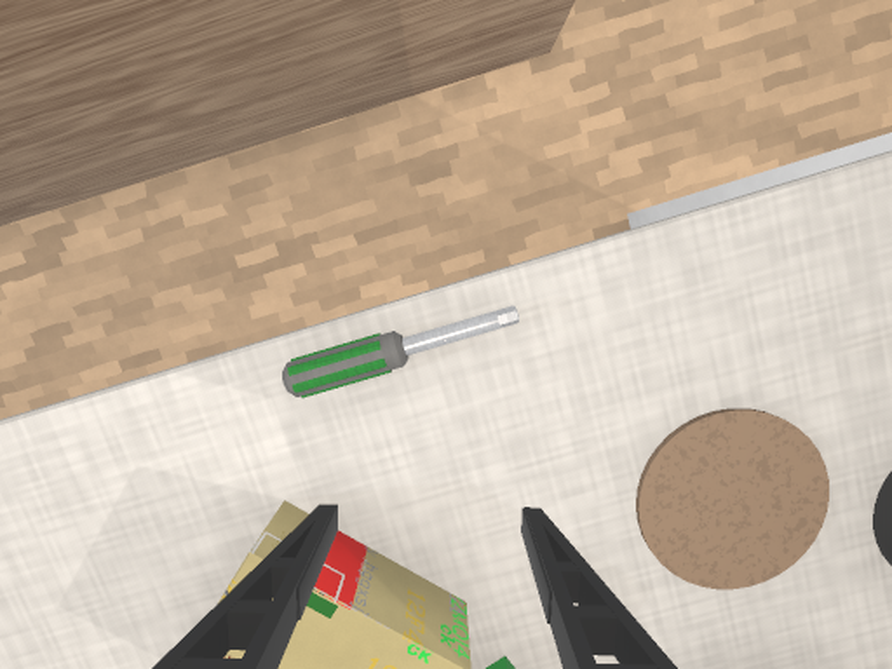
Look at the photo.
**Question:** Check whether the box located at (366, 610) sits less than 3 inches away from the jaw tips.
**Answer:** no

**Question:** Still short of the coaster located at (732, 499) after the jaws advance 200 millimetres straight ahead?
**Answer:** no

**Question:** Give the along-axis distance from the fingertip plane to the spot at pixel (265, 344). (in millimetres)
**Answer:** 103

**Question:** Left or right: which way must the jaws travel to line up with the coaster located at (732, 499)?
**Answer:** right

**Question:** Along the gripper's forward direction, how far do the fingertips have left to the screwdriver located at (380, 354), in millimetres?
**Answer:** 83

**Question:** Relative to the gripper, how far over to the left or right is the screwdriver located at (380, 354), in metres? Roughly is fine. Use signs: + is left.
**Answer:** 0.03

